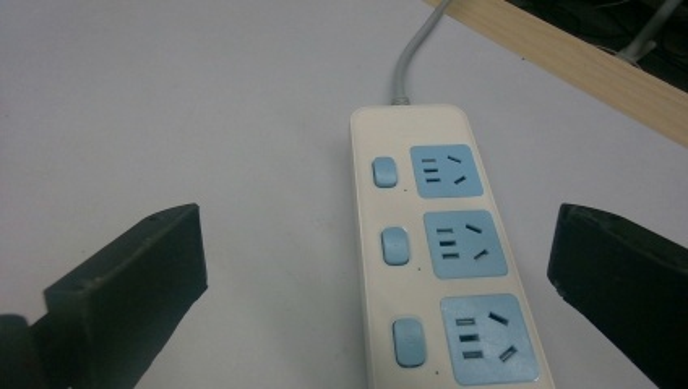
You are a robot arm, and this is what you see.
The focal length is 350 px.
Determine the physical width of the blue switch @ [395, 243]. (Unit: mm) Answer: 12
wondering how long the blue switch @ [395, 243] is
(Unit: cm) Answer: 1.8
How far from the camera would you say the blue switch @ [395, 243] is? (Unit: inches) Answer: 6.4
